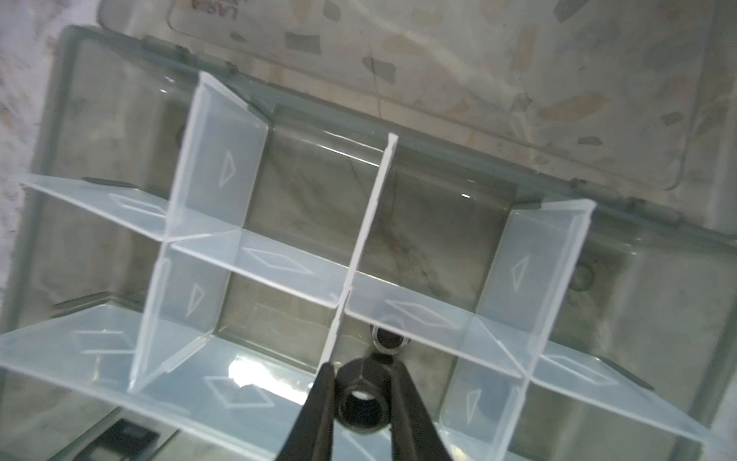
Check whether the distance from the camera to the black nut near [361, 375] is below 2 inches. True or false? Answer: False
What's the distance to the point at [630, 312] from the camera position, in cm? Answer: About 14.5 centimetres.
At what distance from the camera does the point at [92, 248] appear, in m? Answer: I'd say 0.167 metres.
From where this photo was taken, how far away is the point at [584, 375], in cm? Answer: Somewhere near 11.2 centimetres.
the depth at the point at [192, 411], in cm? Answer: It's roughly 11.2 centimetres from the lens.
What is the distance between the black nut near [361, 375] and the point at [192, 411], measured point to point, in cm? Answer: About 8.2 centimetres apart.
